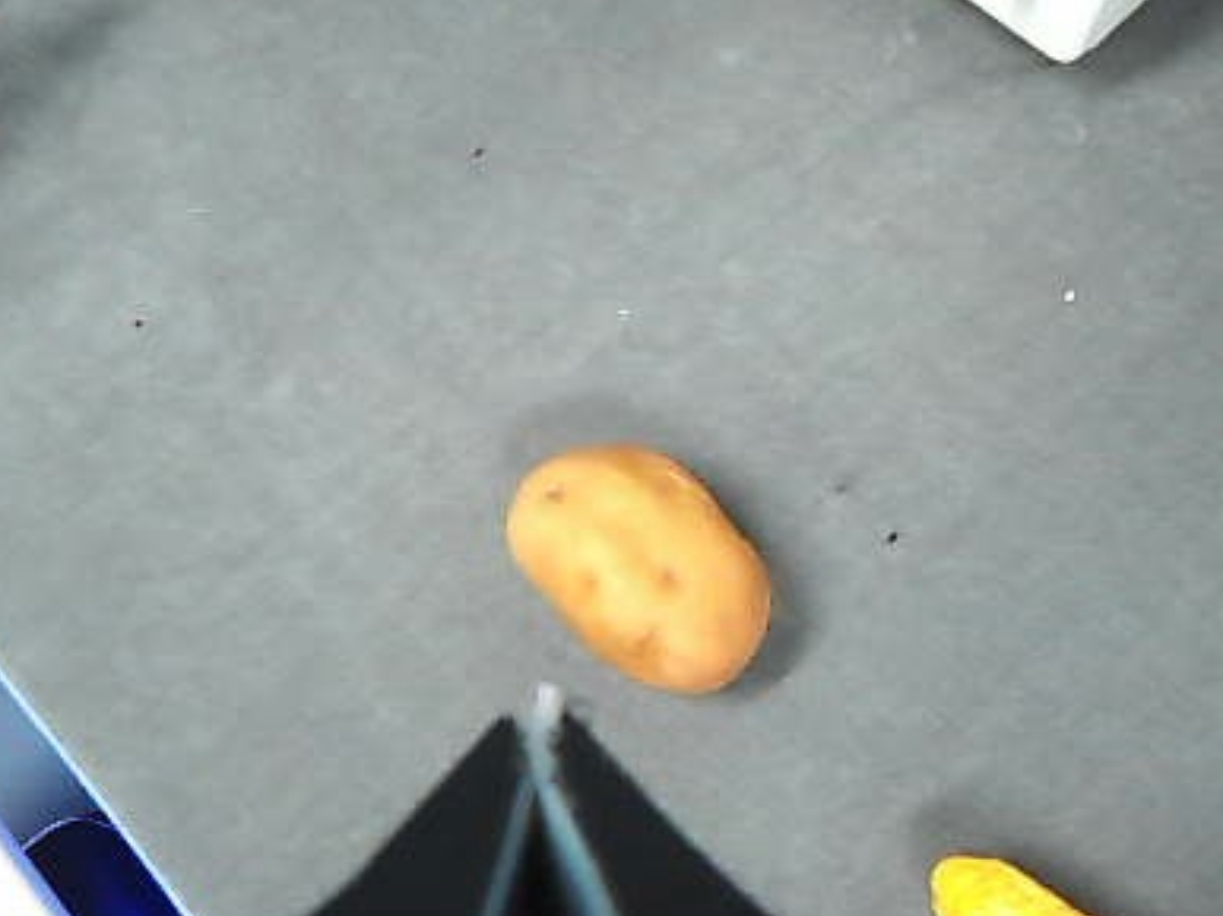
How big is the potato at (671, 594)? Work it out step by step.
Real size ≈ 8.8 cm
Opposite edges: (554, 461), (740, 673)
Size in the image = √((740 - 554)² + (673 - 461)²) = 282 px
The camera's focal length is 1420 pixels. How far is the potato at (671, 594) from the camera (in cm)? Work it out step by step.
Depth = focal length × real size / size in the image = 1420 × 8.8 / 282 = 44.3 cm
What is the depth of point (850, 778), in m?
0.46
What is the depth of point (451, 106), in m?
0.56
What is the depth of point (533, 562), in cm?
45.0
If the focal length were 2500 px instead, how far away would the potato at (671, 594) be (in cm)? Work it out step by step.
Depth = focal length × real size / size in the image = 2500 × 8.8 / 282 = 78.0 cm
